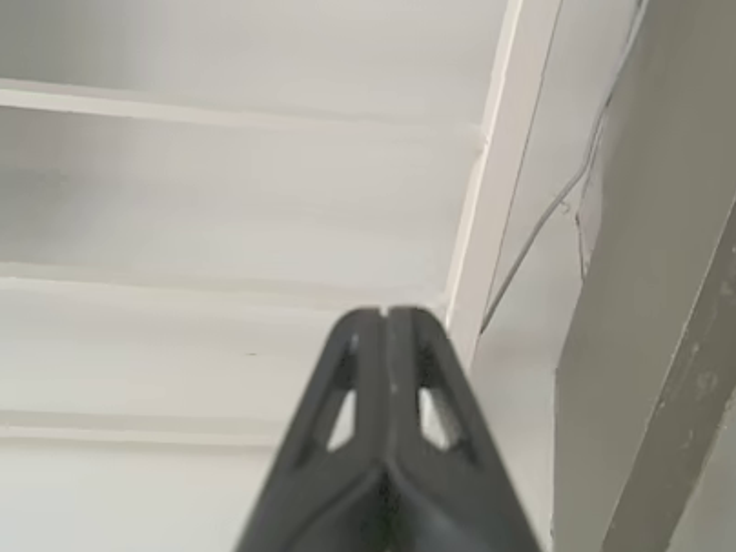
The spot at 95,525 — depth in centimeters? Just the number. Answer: 101.0
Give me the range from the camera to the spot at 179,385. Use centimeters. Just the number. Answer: 105.9
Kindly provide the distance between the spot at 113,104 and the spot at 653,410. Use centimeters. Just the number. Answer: 58.7
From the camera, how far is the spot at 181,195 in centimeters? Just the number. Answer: 110.8
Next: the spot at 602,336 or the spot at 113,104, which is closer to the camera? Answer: spot at 113,104
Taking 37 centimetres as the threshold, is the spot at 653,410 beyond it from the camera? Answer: yep
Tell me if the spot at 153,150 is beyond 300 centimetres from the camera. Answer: nope
